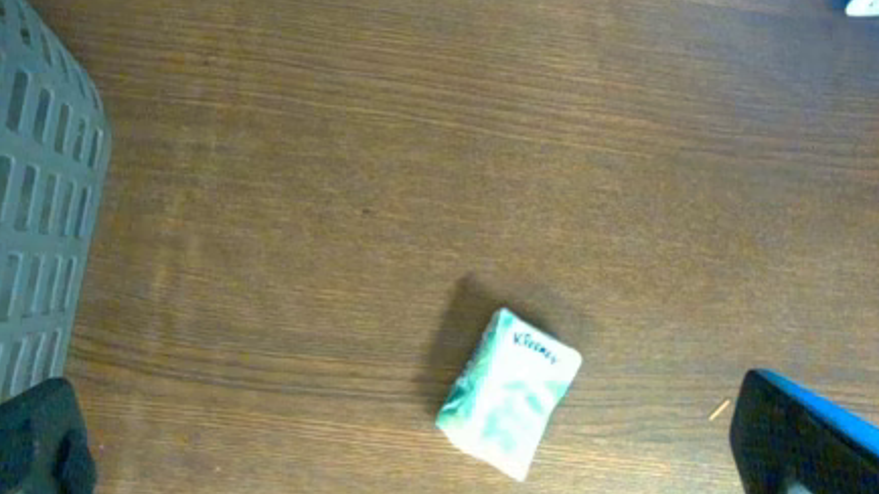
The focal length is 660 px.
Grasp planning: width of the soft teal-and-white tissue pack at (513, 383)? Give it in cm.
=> 5.1 cm
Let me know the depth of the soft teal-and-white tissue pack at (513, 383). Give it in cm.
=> 35.6 cm
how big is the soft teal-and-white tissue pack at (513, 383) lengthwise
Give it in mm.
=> 78 mm
